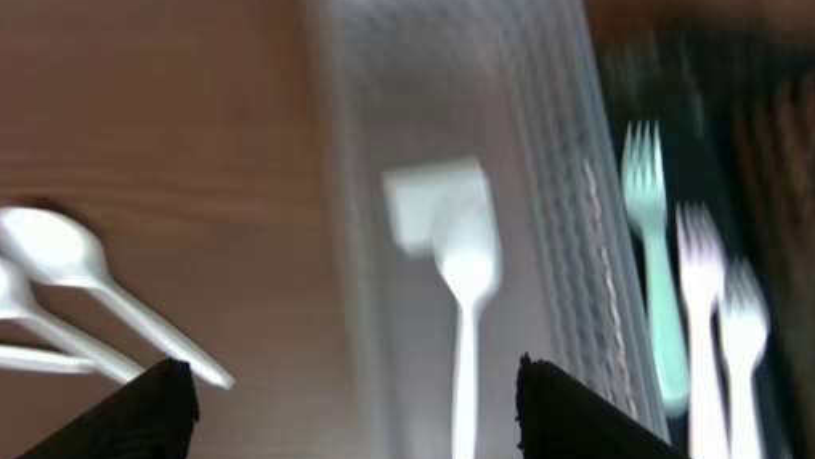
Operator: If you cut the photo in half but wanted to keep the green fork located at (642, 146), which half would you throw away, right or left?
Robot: Left.
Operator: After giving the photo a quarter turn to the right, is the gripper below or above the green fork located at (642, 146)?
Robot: Above.
